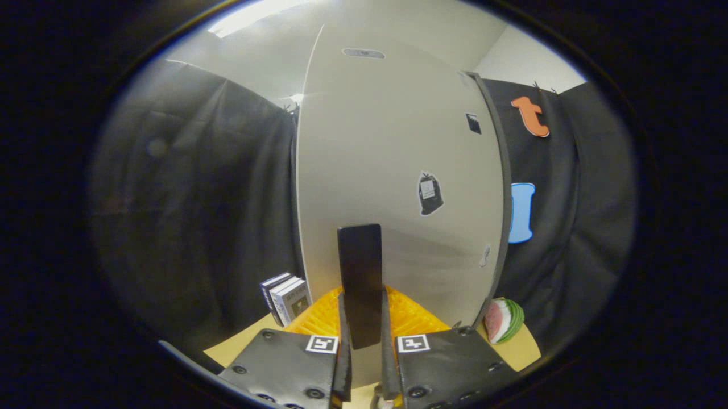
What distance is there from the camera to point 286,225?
958mm

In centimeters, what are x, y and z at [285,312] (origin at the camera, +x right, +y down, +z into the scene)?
(-29.1, 40.1, 51.2)

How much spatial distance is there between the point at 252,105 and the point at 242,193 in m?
0.56

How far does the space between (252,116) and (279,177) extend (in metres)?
0.44

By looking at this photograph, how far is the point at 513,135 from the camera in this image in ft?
1.90

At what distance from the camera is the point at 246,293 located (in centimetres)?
63.0

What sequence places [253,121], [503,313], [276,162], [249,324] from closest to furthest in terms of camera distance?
[503,313], [249,324], [253,121], [276,162]

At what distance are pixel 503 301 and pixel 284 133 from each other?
1527 millimetres

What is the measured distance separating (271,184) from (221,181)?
311 mm

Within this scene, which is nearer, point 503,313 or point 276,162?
point 503,313

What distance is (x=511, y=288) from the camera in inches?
26.42

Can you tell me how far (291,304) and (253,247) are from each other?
377 millimetres

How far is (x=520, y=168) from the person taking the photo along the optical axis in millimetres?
599

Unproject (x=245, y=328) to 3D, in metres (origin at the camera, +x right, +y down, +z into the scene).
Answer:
(-0.562, 0.613, 0.539)

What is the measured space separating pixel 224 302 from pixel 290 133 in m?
1.14

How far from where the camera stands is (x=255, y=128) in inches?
29.24

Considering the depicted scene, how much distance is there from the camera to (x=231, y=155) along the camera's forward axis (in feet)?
2.05

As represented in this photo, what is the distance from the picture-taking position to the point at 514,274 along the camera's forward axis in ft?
2.17

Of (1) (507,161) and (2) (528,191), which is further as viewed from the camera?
(2) (528,191)

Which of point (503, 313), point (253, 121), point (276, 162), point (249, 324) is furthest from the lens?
point (276, 162)

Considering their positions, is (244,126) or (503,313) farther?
(244,126)

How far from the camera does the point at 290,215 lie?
3.227 feet

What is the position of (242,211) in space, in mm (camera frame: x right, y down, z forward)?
(-565, -1, 694)
